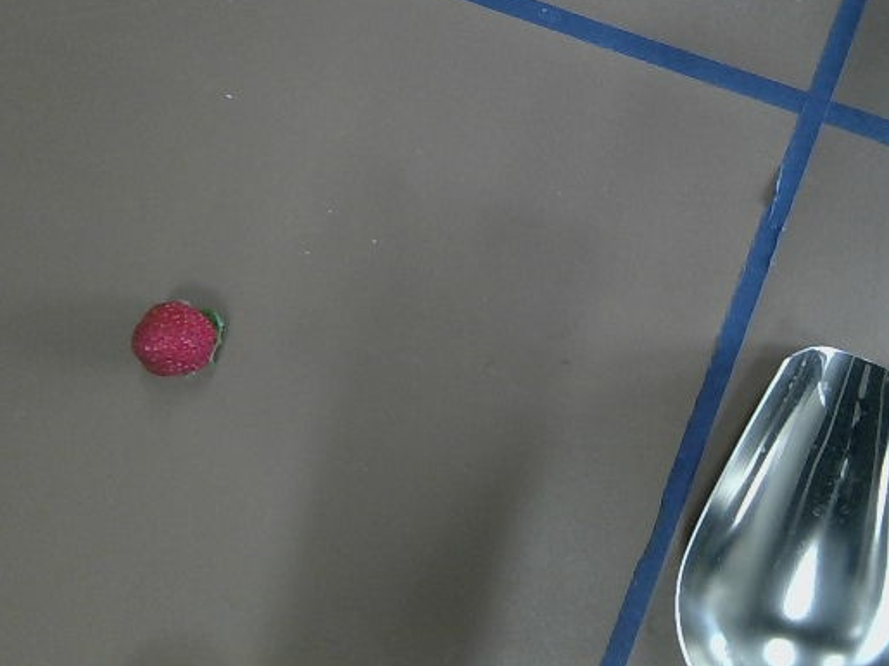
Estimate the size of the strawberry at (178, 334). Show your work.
Physical span: about 3.1 cm
Edges: (166, 377), (188, 304)
Apparent span = sqrt((188 - 166)^2 + (377 - 304)^2) = 76 px
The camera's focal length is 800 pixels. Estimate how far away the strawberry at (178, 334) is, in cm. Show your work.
Depth = focal length * physical span / apparent span = 800 * 3.1 / 76 = 32.6 cm
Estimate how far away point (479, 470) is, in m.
0.34
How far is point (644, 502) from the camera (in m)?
0.34
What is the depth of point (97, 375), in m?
0.35
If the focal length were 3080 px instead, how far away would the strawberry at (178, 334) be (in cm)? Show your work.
Depth = focal length * physical span / apparent span = 3080 * 3.1 / 76 = 125.6 cm
